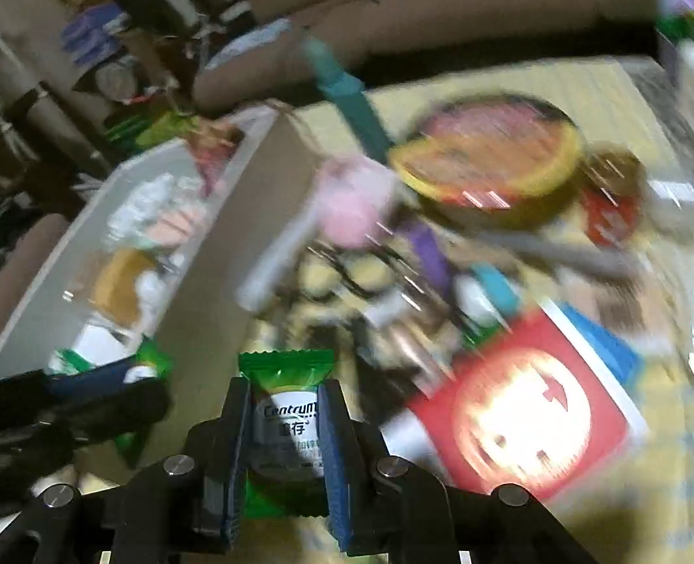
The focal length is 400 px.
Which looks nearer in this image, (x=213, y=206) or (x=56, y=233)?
(x=213, y=206)

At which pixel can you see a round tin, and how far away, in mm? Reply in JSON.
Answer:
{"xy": [494, 159], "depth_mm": 295}

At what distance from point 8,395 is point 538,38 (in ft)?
3.50

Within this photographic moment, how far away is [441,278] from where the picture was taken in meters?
0.25

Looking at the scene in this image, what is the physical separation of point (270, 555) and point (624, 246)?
33.1 centimetres

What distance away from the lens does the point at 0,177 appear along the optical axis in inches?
42.79

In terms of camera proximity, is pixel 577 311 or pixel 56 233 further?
pixel 56 233

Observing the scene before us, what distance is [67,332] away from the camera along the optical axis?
44.8 centimetres

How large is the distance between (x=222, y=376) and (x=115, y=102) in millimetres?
1930

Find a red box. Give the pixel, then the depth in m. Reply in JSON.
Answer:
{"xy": [520, 419], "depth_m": 0.198}

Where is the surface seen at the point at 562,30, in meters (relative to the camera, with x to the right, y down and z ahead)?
(0.534, -0.574, 0.702)

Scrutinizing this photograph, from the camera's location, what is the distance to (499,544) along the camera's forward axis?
55mm

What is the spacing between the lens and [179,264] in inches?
10.96

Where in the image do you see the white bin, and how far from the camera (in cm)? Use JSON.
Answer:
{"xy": [84, 231], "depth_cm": 47.9}

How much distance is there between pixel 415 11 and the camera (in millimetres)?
811

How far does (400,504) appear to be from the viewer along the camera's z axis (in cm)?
6.4

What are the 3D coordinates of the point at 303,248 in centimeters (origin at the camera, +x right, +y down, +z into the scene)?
(-4.0, -3.1, 37.0)

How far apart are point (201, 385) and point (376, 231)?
0.19m

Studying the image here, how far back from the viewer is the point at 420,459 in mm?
217

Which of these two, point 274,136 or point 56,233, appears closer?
point 274,136
